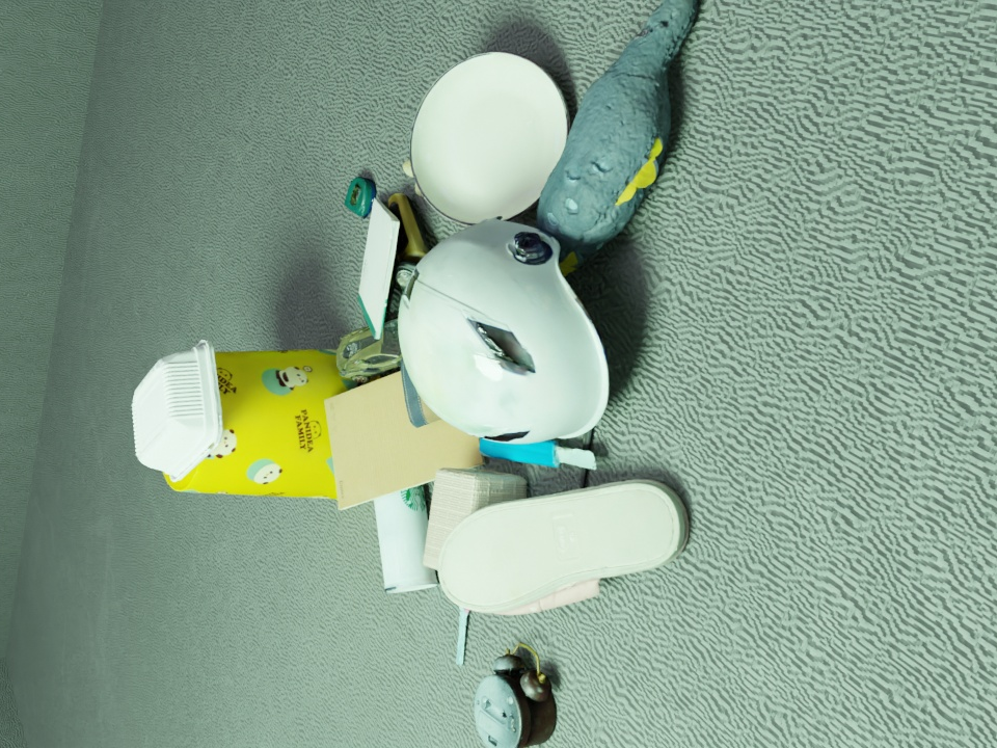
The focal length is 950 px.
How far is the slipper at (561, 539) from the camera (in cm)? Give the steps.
Opposite edges: (440, 576), (685, 507)
True size across the line of sight ≈ 25.2 cm
Size in the image = √((685 - 440)² + (576 - 507)²) = 255 px
Distance from the camera = focal length × true size / size in the image = 950 × 25.2 / 255 = 93.9 cm
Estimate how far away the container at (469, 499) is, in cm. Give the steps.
Opposite edges: (423, 563), (525, 479)
True size across the line of sight ≈ 14.7 cm
Size in the image = √((525 - 423)² + (563 - 479)²) = 132 px
Distance from the camera = focal length × true size / size in the image = 950 × 14.7 / 132 = 105.8 cm
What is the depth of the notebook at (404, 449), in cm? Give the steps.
Opposite edges: (335, 487), (478, 440)
True size across the line of sight ≈ 18.7 cm
Size in the image = √((478 - 335)² + (487 - 440)²) = 151 px
Distance from the camera = focal length × true size / size in the image = 950 × 18.7 / 151 = 117.6 cm
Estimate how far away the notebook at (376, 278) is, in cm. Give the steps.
Opposite edges: (391, 212), (373, 337)
True size across the line of sight ≈ 16.7 cm
Size in the image = √((391 - 373)² + (337 - 212)²) = 126 px
Distance from the camera = focal length × true size / size in the image = 950 × 16.7 / 126 = 125.9 cm
